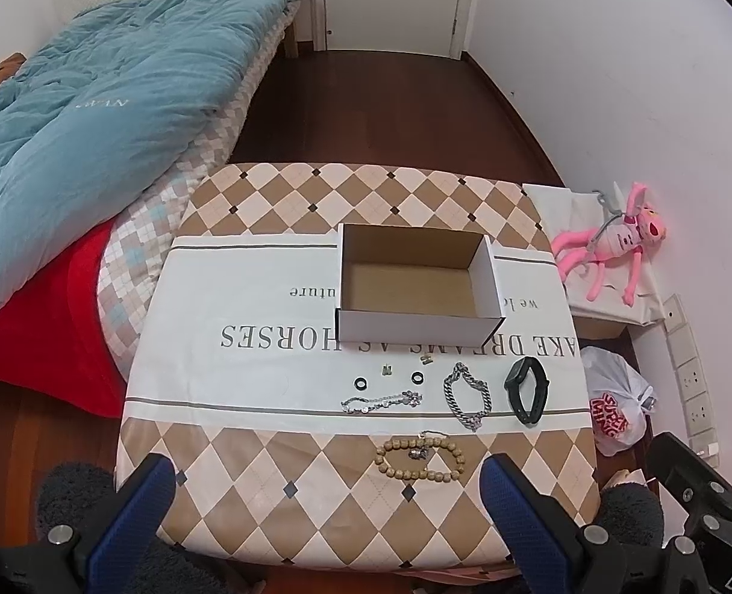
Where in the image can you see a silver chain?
[468, 394]

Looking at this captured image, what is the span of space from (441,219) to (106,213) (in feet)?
1.62

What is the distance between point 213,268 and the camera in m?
0.47

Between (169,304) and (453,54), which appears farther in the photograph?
(453,54)

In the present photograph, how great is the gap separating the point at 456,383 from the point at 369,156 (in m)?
1.14

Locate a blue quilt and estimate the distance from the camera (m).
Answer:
(69,138), 0.375 m

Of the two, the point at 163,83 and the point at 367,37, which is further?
the point at 367,37

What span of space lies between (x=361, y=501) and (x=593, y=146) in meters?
1.27

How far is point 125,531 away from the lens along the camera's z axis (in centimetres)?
6.1

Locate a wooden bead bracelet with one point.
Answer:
(419, 461)

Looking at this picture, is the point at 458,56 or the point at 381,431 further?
the point at 458,56

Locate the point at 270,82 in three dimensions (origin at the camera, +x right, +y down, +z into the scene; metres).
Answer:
(-0.470, -1.176, 1.701)

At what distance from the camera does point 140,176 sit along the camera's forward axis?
0.47m

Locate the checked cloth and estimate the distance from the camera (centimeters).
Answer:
[261, 481], 32.8 centimeters

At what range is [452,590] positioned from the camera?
1.790 feet

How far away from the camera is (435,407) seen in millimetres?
387

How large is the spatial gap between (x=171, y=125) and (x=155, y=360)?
1.250 feet

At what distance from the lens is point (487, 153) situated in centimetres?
144.2

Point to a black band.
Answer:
(526, 388)

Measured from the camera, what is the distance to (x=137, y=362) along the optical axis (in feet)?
1.26

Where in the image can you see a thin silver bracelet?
(381, 402)

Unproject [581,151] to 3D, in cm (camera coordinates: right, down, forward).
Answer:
(77.8, -54.1, 109.2)

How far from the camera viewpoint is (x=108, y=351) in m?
0.42
